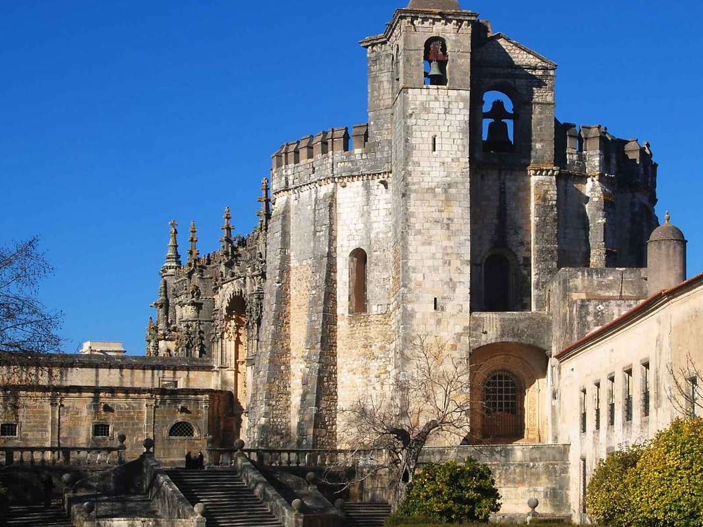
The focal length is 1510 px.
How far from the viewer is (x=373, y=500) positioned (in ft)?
132

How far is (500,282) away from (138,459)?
13.5 metres

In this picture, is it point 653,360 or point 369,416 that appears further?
point 369,416

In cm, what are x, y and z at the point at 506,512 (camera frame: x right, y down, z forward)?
(402, 648, 3905)

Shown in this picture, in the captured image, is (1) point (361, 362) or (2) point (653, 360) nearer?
(2) point (653, 360)

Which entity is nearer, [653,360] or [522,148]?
[653,360]

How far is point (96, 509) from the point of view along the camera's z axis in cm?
3539

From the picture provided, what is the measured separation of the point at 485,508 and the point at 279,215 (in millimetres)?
18208

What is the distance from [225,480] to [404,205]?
10551 mm

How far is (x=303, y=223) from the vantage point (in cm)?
4915

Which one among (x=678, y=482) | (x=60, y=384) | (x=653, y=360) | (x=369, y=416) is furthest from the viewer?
(x=60, y=384)

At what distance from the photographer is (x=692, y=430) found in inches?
1008

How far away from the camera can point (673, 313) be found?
102ft

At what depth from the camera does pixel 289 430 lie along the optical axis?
4820 cm

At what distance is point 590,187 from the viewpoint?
47710 mm

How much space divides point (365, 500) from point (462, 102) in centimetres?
1258

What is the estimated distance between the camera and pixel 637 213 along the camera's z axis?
49.9 meters

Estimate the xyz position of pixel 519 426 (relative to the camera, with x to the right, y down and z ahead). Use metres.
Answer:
(5.09, 4.93, 45.51)

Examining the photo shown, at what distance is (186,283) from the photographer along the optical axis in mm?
62488

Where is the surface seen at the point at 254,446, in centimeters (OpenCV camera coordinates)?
(-309, 584, 4840)

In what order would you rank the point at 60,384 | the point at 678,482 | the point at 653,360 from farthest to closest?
the point at 60,384
the point at 653,360
the point at 678,482

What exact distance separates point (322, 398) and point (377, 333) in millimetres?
2697

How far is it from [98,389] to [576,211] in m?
17.3
